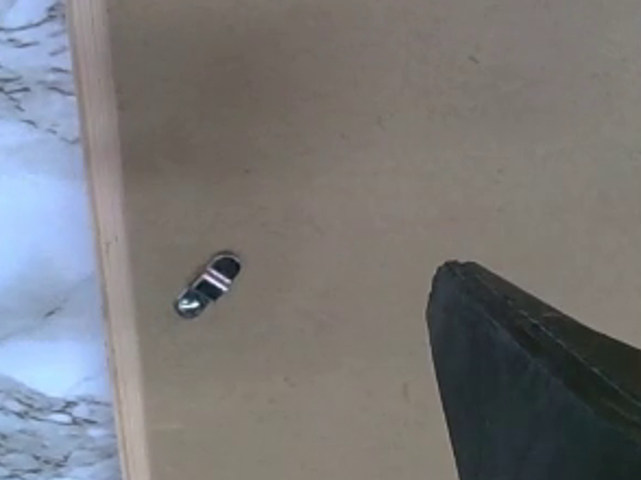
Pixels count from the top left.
Does the camera see the spot at (275, 221) from a shorter distance than the spot at (369, 463)?
yes
the spot at (153, 132) or the spot at (199, 376) nearer to camera
the spot at (153, 132)
Please tell me the depth of the spot at (142, 313) as seen from the camera. Give it in cm. Roughly is fine.
25cm
Calculate the distance from the spot at (369, 463) to the spot at (199, 376). Give it in cm. Roughly is fine.
6cm
